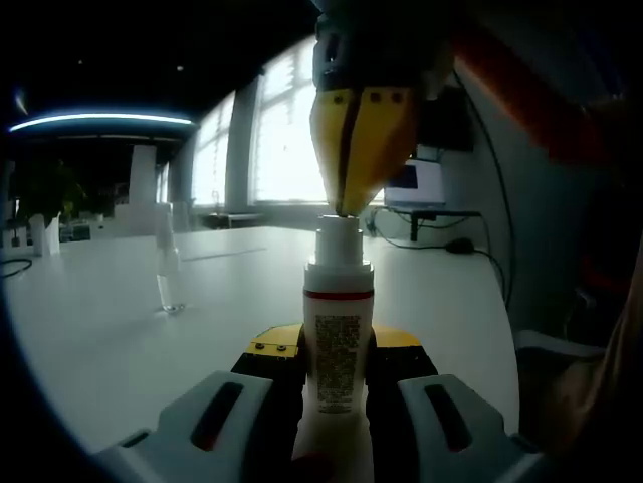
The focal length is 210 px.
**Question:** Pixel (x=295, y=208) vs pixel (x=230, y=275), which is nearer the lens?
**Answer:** Pixel (x=230, y=275)

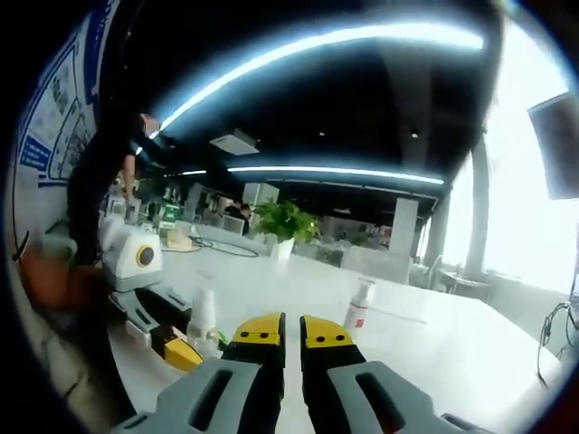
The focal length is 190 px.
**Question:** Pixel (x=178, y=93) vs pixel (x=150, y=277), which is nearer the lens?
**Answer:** Pixel (x=150, y=277)

